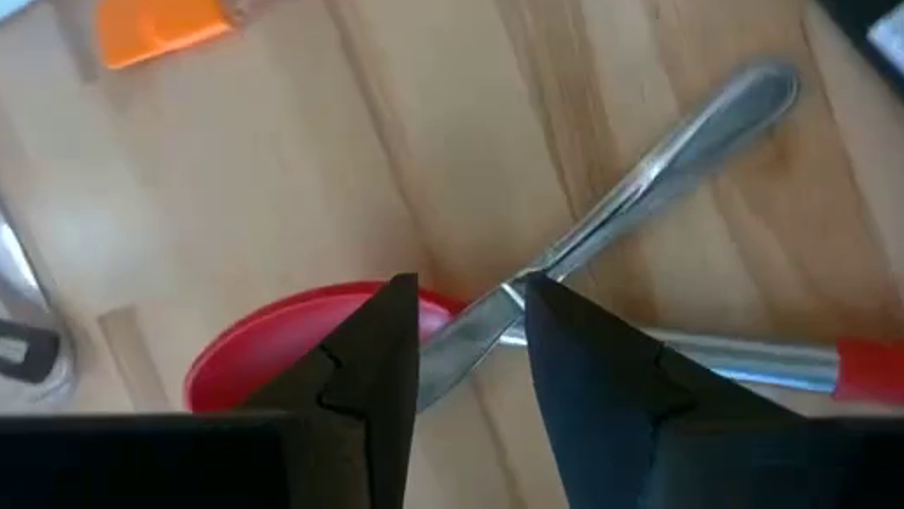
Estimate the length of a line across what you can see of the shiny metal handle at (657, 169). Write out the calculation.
Physical size ~ 1.6 cm
Opposite edges: (645, 156), (679, 193)
Size in pixels = sqrt((679 - 645)**2 + (193 - 156)**2) = 50 px
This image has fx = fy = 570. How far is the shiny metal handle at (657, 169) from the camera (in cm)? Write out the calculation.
Depth = focal length * physical size / size in pixels = 570 * 1.6 / 50 = 18.2 cm
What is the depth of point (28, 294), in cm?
27.0
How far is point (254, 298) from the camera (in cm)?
24.0
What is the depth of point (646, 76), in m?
0.185
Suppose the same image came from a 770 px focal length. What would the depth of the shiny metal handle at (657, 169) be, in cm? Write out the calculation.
Depth = focal length * physical size / size in pixels = 770 * 1.6 / 50 = 24.6 cm
